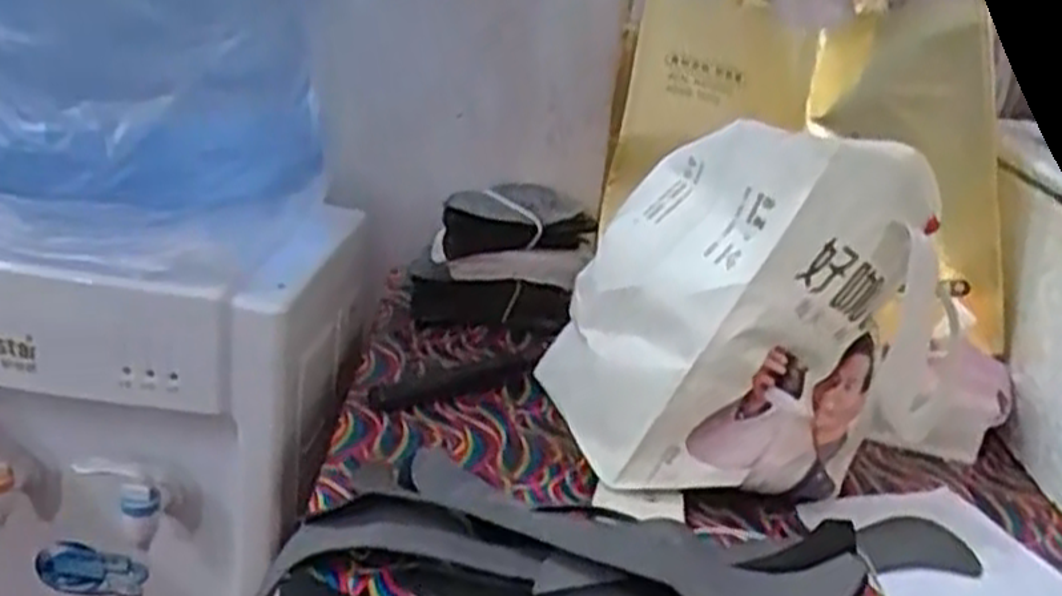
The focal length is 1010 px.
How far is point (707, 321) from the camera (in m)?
0.569
